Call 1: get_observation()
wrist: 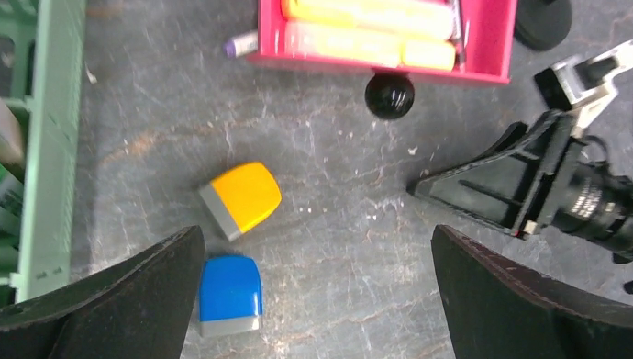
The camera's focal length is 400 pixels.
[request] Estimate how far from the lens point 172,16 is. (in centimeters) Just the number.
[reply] 30.6
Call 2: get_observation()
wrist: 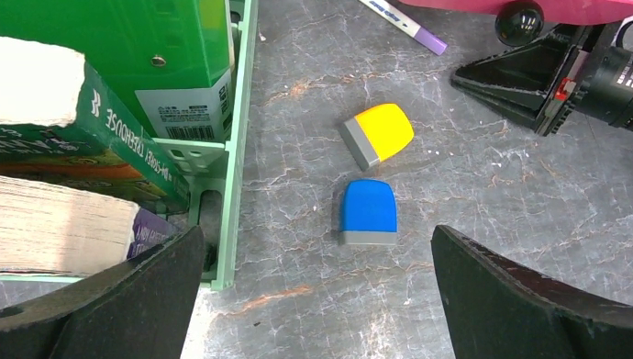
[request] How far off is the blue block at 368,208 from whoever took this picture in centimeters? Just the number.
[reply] 30.8
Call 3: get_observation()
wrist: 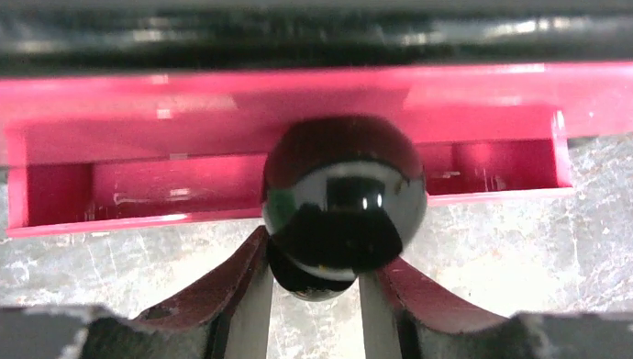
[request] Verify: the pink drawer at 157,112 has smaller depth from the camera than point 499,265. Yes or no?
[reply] yes
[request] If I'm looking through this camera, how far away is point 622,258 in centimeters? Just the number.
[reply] 24.2
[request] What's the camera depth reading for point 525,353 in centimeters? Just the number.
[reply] 3.2
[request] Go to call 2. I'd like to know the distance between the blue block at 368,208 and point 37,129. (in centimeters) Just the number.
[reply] 23.1
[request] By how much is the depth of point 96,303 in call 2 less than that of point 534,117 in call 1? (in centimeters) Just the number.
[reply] 36.2
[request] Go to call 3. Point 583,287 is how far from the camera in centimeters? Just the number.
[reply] 23.8
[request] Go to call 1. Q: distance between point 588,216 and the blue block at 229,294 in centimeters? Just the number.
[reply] 27.7
